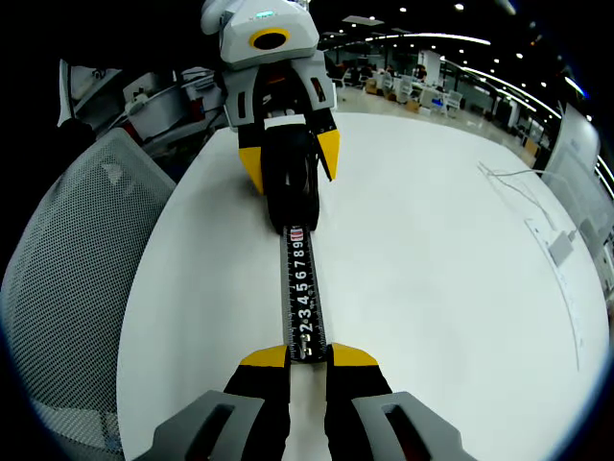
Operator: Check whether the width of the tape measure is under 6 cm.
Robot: yes
